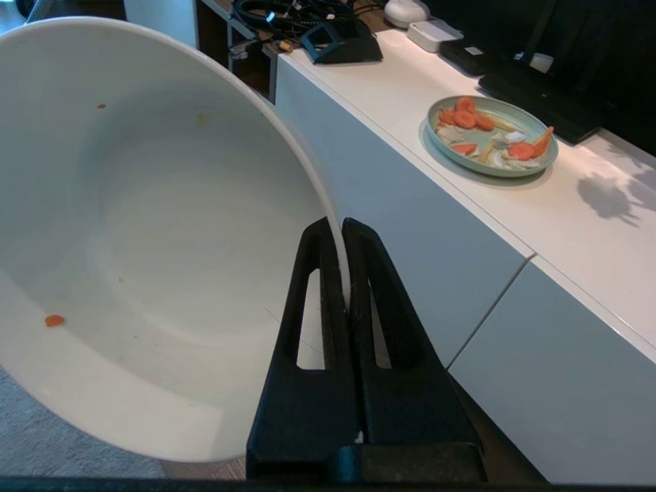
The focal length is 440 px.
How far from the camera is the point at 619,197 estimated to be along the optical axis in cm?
63.9

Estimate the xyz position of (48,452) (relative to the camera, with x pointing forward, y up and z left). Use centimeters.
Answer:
(68.7, -33.8, 45.8)

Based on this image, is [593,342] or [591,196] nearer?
[593,342]

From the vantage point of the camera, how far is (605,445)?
1.806ft

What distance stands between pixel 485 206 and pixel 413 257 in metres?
0.161

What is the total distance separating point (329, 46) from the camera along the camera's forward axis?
788 mm

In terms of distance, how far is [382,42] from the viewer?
0.901 metres

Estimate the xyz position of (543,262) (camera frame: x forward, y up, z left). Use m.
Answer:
(0.537, -0.020, -0.256)

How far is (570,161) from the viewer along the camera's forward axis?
0.684 metres

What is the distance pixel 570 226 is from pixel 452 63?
1.459ft

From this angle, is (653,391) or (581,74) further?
(581,74)

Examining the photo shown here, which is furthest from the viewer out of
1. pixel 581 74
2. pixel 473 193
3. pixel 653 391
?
pixel 581 74

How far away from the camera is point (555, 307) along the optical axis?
1.738ft

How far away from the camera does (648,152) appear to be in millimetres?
731

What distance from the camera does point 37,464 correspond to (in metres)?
0.673

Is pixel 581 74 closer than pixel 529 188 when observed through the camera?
No

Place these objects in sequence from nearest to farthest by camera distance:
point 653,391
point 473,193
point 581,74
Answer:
point 653,391 < point 473,193 < point 581,74

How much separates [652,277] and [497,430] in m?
0.415

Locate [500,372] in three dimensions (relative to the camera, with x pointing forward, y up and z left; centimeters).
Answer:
(65.6, -18.5, -25.1)

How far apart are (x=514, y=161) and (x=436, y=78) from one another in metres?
0.262

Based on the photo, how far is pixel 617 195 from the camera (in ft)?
2.110

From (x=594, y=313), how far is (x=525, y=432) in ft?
0.865

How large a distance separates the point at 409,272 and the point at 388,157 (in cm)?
20.1
